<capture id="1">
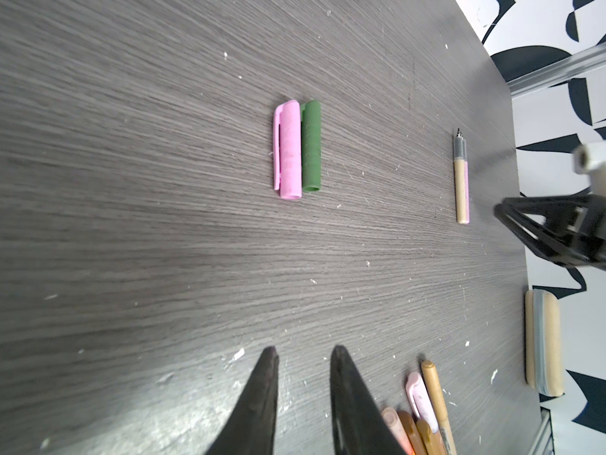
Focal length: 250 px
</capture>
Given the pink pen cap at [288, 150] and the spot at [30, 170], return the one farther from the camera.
pink pen cap at [288, 150]
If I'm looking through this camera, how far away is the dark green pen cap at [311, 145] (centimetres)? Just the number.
16.5
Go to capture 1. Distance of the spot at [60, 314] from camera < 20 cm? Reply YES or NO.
YES
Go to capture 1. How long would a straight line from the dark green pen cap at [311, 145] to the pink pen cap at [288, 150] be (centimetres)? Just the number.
2.0
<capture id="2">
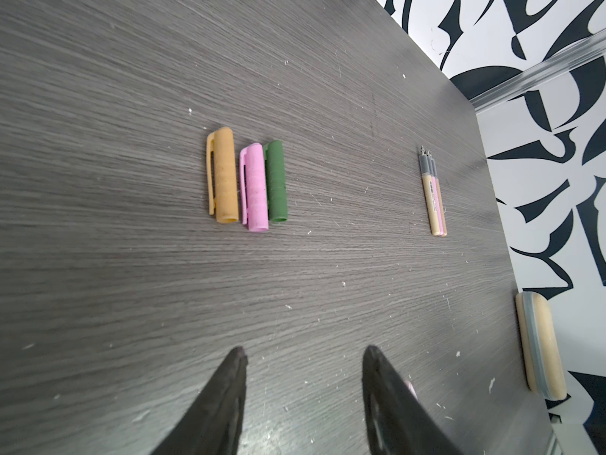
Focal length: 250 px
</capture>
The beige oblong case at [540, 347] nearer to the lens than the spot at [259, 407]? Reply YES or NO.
NO
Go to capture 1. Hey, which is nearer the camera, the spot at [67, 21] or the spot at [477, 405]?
spot at [67, 21]
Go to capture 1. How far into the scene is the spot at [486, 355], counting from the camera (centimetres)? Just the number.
37.4
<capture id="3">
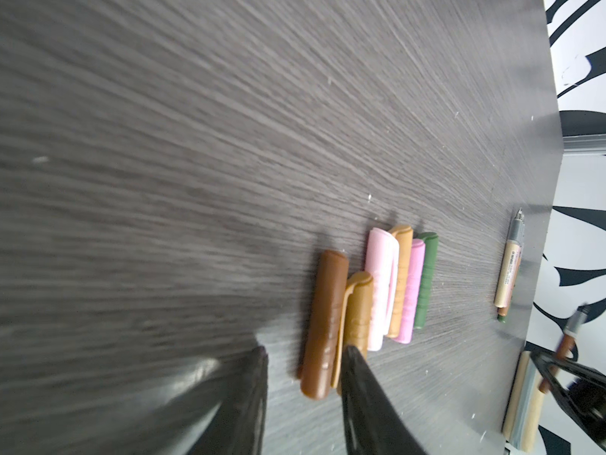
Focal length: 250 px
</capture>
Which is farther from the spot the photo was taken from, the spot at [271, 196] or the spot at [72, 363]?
spot at [271, 196]
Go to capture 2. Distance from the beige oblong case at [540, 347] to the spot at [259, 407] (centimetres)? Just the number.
58.4
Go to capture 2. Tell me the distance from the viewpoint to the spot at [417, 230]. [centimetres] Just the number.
33.1
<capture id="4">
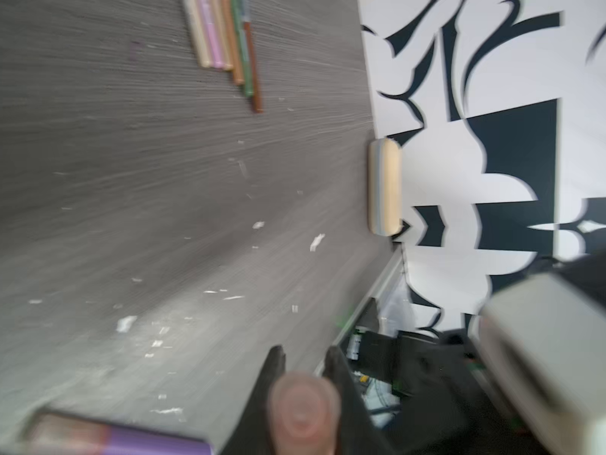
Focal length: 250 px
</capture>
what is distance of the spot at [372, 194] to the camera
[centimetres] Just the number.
49.0
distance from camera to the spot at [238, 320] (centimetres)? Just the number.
25.4
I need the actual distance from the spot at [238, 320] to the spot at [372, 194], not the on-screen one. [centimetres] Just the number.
34.0
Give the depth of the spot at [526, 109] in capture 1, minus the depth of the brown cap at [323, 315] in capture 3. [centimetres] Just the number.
54.1
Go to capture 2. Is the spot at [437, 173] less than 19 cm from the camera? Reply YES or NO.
NO
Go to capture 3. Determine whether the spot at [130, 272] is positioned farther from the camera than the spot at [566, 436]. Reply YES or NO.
NO
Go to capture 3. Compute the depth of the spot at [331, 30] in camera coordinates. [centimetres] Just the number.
9.8
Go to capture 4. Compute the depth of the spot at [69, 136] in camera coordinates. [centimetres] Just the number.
15.3
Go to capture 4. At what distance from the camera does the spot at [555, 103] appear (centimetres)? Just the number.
41.8
